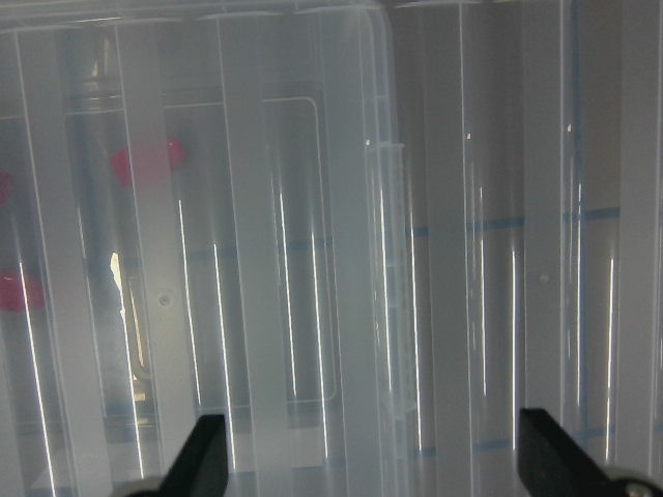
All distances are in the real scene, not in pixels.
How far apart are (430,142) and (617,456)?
0.41 meters

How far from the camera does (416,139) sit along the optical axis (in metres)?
0.48

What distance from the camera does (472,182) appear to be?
488 mm

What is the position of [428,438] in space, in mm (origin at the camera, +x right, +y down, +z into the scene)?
(102, 206, 521)

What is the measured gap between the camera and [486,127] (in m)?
0.48

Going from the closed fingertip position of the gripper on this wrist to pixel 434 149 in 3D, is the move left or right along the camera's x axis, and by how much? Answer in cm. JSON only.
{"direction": "right", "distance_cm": 8.9}

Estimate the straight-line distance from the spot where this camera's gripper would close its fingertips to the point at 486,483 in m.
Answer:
0.45

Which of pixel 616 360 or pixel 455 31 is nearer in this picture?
pixel 455 31

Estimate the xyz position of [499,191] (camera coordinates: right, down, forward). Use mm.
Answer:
(169, -59, 490)

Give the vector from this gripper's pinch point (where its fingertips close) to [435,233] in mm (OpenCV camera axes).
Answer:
(93, -73, 333)

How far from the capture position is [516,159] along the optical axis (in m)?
0.49

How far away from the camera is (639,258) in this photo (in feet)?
1.66

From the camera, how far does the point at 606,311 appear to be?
1.678ft

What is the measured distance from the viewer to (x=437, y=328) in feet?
1.66

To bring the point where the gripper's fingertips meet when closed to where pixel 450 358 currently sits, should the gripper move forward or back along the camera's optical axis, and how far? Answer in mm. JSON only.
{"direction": "forward", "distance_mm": 351}

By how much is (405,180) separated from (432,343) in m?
0.17

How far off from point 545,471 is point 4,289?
1.280ft

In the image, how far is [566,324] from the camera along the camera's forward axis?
51.1 cm

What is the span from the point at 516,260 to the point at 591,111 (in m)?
0.17

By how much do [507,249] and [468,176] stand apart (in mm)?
86

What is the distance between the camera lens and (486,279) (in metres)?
0.50

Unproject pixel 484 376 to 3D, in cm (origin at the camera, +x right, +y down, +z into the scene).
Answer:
(16.1, 13.7, 51.5)

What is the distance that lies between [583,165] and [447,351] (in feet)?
0.78

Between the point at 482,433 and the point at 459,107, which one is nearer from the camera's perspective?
the point at 459,107
